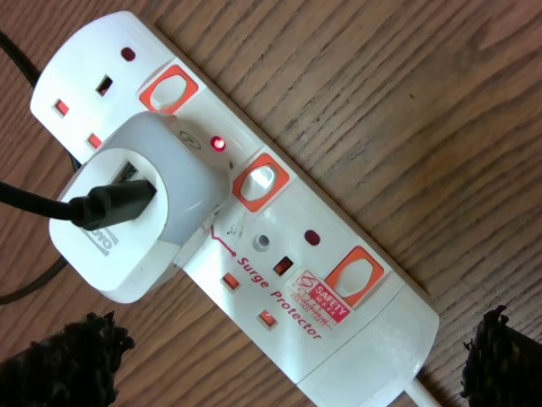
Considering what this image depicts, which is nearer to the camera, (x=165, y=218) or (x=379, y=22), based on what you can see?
(x=165, y=218)

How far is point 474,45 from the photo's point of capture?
143 mm

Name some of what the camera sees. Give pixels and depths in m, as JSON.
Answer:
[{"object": "socket", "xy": [312, 287], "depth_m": 0.150}, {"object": "small red light", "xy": [217, 144], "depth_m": 0.153}, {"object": "white adapter", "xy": [138, 221], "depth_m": 0.128}]

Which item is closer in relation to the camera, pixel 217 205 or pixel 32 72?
pixel 217 205

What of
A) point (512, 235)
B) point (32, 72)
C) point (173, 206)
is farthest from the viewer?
point (32, 72)

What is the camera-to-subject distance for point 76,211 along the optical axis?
10.5cm

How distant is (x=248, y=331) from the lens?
0.528 feet

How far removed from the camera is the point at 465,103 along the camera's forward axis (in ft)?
0.482

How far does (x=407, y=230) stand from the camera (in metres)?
0.161

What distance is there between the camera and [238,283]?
15.9cm

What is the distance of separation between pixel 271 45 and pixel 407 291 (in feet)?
0.400

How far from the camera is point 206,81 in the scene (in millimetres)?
163

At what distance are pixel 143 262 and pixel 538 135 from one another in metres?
0.161

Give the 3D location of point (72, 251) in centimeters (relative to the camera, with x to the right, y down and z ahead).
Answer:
(-7.4, 1.8, 14.2)

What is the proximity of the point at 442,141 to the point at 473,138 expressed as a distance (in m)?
0.013

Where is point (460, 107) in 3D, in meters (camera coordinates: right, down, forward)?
(0.080, -0.040, 0.148)

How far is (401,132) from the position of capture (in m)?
0.156

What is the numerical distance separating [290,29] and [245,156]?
6.2cm
